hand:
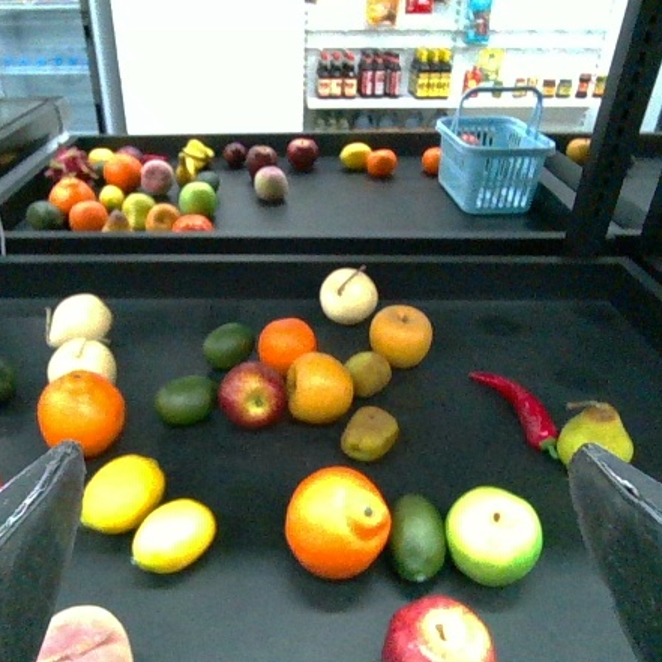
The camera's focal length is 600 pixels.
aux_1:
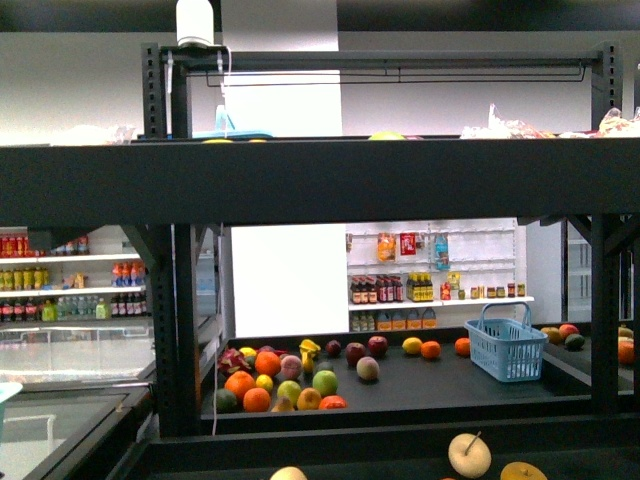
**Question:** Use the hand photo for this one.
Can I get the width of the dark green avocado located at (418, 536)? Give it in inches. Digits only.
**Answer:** 2.0

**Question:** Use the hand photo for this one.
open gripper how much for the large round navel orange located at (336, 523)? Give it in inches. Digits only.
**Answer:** 3.6

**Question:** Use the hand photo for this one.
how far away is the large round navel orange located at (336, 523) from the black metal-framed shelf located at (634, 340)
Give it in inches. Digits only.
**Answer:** 24.5

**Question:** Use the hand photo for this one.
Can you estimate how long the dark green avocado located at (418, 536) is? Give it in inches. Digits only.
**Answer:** 3.1

